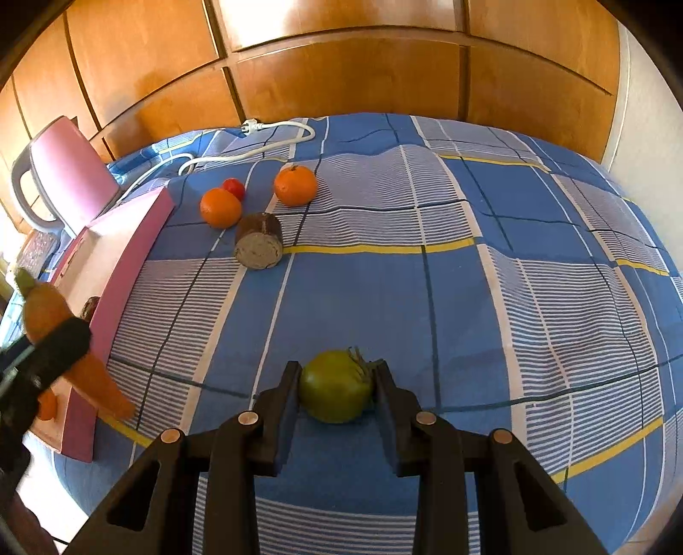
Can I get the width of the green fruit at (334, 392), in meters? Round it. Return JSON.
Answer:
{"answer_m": 0.03}
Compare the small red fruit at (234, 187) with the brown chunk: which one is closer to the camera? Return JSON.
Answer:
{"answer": "brown chunk"}
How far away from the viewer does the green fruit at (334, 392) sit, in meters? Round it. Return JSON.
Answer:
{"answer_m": 0.10}
